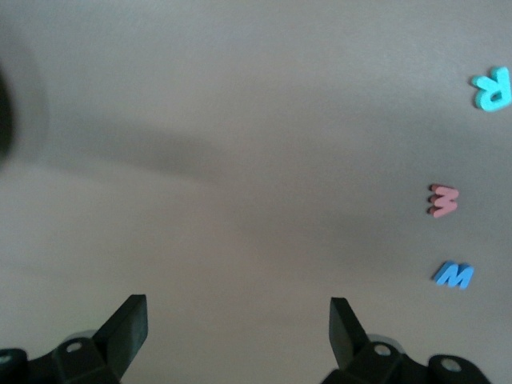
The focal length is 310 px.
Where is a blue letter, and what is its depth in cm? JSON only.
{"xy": [456, 274], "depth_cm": 36.0}
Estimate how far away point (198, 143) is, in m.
0.30
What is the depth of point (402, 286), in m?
0.38
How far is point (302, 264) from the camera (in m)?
0.36
